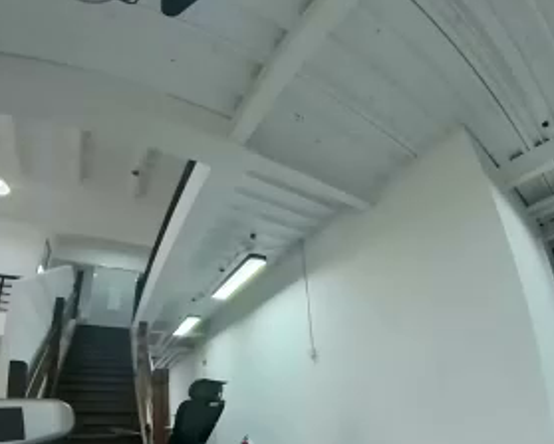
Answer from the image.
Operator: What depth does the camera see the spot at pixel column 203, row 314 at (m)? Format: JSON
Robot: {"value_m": 4.84}
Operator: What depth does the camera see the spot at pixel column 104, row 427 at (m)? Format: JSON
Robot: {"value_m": 2.73}
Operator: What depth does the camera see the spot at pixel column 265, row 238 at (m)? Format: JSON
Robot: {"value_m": 3.28}
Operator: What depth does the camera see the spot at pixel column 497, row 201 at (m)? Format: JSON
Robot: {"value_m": 1.66}
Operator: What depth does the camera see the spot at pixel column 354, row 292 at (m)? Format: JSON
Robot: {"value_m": 2.39}
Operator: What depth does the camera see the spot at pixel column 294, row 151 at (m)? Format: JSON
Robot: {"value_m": 2.29}
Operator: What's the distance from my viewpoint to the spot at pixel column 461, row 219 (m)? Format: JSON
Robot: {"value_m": 1.77}
